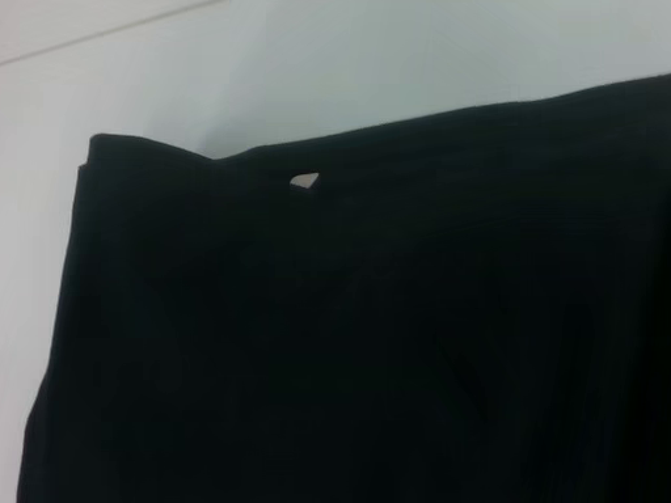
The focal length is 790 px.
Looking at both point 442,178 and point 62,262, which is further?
point 62,262

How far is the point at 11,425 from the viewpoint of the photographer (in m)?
0.382

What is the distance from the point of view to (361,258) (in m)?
0.280

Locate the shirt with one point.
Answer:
(402, 335)

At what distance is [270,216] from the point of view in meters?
0.308

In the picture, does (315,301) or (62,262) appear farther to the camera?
(62,262)

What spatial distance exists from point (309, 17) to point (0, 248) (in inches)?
8.58

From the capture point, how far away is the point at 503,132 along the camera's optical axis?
27.2cm

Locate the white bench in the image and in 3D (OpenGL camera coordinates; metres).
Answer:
[9, 191], at (-0.184, 0.034, -0.458)

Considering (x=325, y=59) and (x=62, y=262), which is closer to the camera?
(x=325, y=59)

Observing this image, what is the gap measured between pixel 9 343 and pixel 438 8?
26.5 cm

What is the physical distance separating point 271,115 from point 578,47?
137 mm

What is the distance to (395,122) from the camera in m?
0.304

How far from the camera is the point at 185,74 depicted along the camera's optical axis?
15.64 inches

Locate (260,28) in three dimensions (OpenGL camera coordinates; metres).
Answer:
(-0.035, 0.106, -0.374)

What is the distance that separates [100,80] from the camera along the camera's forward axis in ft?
1.450

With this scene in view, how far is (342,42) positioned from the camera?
33.8 centimetres

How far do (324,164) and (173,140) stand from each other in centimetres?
10.3

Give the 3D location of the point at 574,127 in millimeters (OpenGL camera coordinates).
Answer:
(78, 41, -258)
